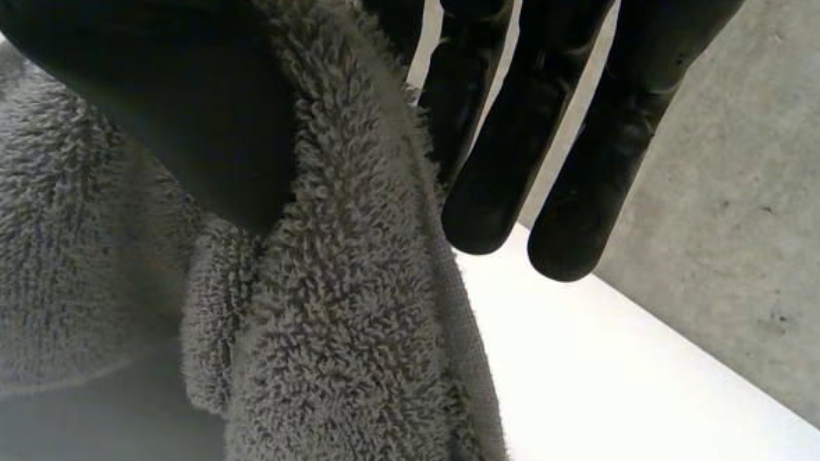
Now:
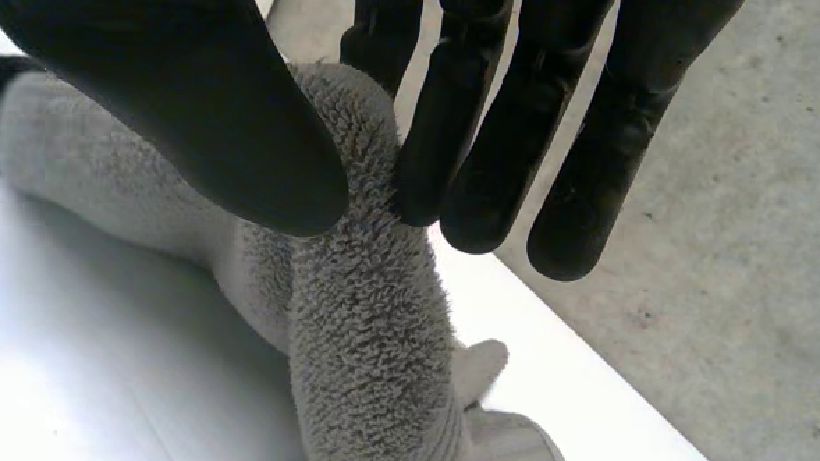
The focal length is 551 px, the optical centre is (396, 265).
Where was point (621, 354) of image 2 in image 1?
[758, 366]
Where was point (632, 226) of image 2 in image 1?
[750, 223]
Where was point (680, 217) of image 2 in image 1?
[805, 206]
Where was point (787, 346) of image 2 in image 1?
out of view
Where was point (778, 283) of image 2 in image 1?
out of view
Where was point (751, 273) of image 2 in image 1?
out of view
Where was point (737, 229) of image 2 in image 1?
out of view
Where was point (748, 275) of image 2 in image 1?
out of view
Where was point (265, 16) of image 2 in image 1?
hidden
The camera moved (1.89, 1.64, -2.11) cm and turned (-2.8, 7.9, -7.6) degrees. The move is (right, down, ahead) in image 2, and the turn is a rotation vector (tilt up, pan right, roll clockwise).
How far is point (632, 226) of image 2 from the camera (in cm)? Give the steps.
In image 1: (750, 223)
Lens distortion: small
Without the rotation = (750, 223) rotated by (2.8, -7.9, 7.6) degrees = (656, 239)
Disparity in x = 656 - 632 = 24 px
Pixels from centre = 656 - 396 = 260 px
Depth = (focal length × move right - pixels from centre × move ahead) / disparity = (551 × 1.89 - 260 × (-2.11)) / 24 = (1041.39 - (-548.6)) / 24 = 1589.99 / 24 = 66.2 cm
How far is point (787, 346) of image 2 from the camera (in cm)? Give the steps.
In image 1: out of view, so can't triangulate
Depth ≈ 57.3 cm
